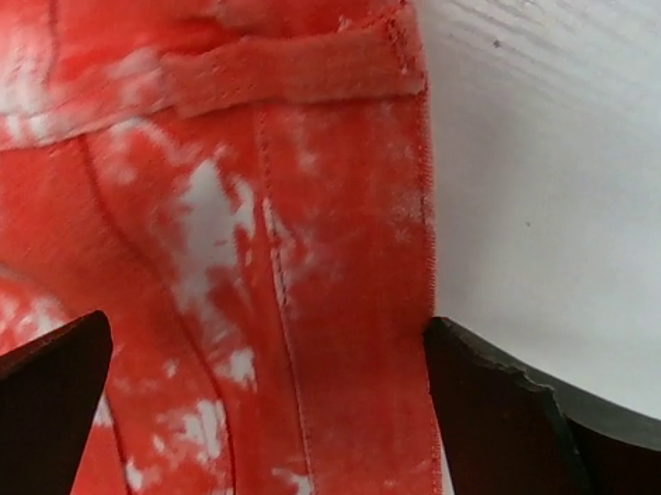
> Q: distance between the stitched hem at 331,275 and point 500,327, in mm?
54 mm
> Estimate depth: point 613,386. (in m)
0.169 m
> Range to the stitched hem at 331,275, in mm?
151 mm
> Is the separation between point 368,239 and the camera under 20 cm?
yes
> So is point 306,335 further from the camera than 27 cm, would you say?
no
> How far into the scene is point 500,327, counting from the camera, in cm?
16.4 cm
